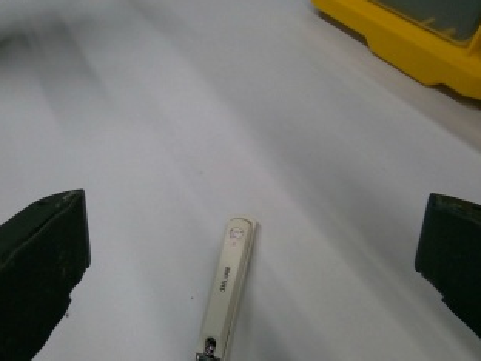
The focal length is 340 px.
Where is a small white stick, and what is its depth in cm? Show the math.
Pixel: (227, 293)
Opposite edges: (211, 286), (241, 293)
Size in the image = √((241 - 211)² + (293 - 286)²) = 31 px
Physical size ≈ 1.4 cm
Distance = focal length × physical size / size in the image = 340 × 1.4 / 31 = 15.4 cm
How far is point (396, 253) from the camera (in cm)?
15.8
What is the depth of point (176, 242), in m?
0.176
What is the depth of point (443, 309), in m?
0.142
